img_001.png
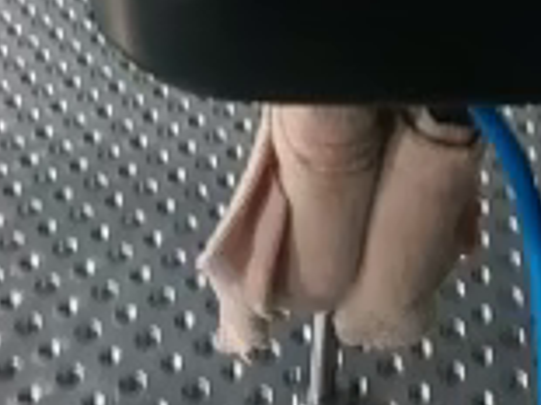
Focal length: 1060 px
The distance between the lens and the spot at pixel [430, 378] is 34cm.
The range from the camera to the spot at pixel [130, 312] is 36cm.
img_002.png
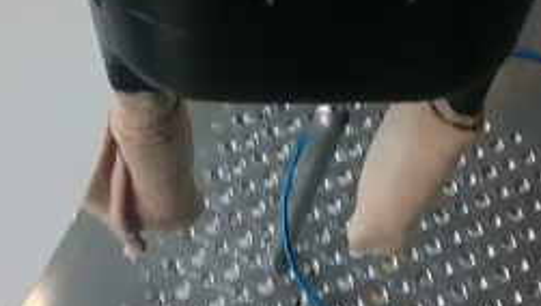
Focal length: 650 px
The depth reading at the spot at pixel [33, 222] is 36cm.
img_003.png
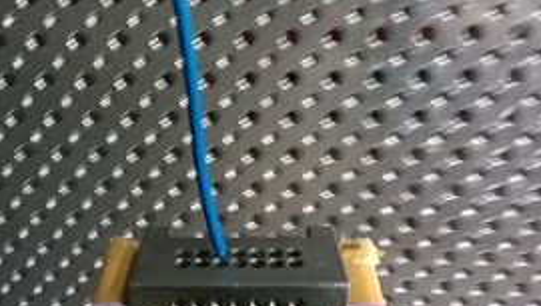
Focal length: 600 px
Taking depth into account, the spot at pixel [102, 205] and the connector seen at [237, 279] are 22cm apart.
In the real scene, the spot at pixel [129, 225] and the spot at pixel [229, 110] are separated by 9cm, point to point.
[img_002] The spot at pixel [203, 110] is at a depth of 40cm.
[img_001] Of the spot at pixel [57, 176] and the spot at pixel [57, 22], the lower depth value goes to the spot at pixel [57, 176].
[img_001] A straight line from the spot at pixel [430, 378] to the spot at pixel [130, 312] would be 10cm long.
